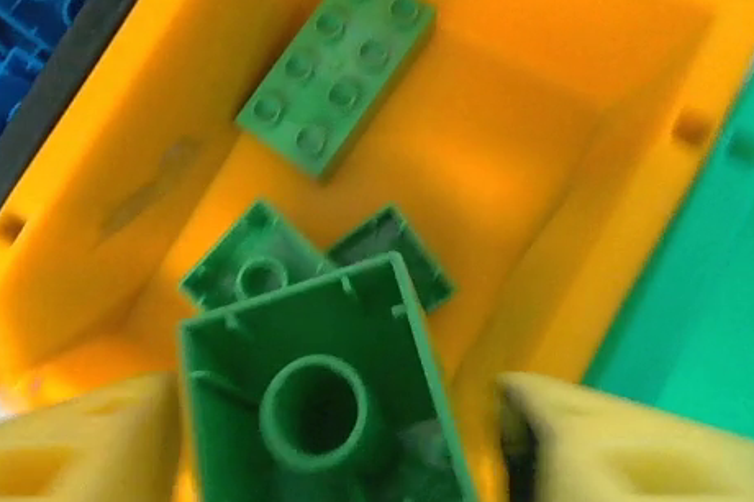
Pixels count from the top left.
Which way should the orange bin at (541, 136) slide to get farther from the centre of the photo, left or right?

Right.

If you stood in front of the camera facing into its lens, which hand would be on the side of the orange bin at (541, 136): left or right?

Left.

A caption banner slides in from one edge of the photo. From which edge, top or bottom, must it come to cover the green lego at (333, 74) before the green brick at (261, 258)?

Top.

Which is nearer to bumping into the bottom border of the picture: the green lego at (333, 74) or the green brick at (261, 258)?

The green brick.

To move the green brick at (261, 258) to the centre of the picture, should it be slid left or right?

Right.

